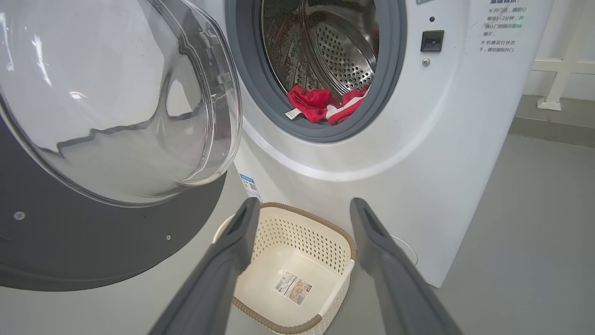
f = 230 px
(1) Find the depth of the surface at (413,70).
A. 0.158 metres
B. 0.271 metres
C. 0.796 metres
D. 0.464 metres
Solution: B
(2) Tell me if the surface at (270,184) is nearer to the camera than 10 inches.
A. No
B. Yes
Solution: A
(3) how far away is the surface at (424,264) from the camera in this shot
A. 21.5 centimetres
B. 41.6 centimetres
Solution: B
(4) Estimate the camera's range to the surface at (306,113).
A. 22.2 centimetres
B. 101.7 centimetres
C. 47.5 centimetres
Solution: C
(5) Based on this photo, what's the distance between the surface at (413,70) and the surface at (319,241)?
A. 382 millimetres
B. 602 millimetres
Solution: A
